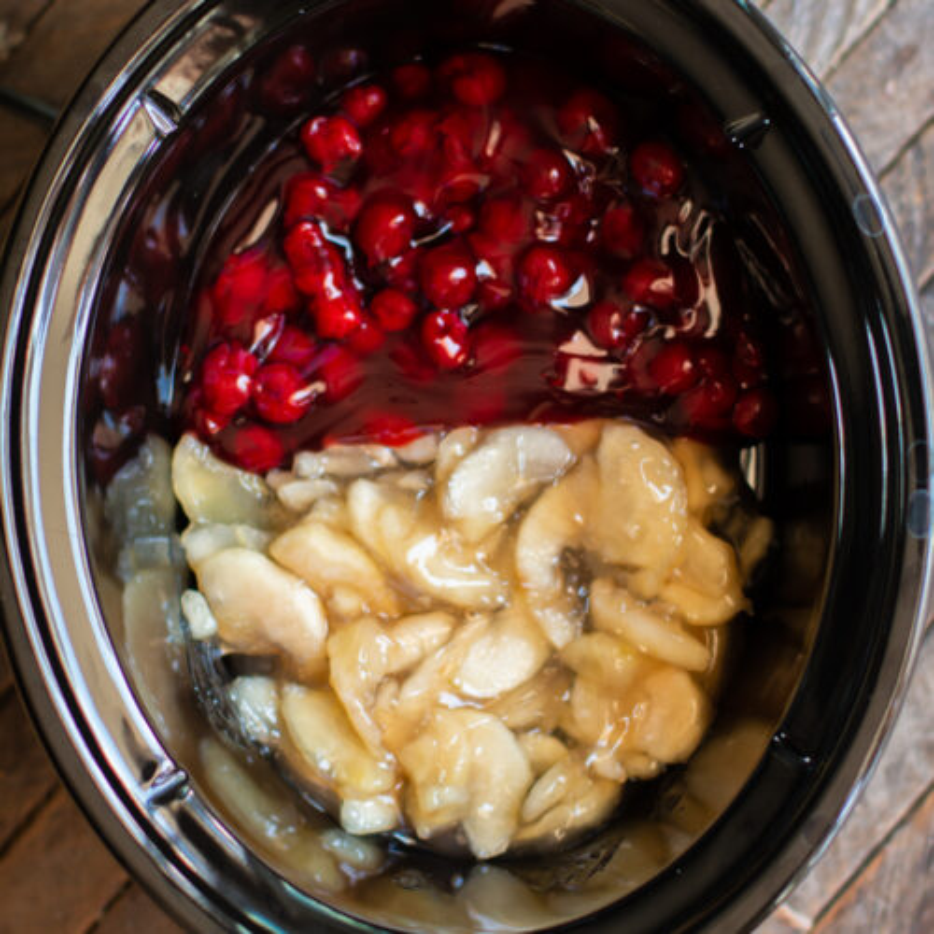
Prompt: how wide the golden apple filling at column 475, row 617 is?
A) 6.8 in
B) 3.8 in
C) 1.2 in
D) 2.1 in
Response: A)

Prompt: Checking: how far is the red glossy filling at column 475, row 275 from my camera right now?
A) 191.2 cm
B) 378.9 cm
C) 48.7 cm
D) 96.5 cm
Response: C)

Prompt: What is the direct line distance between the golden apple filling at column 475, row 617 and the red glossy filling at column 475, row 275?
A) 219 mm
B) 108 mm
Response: B)

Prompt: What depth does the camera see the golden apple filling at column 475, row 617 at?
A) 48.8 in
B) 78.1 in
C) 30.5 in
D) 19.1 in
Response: D)

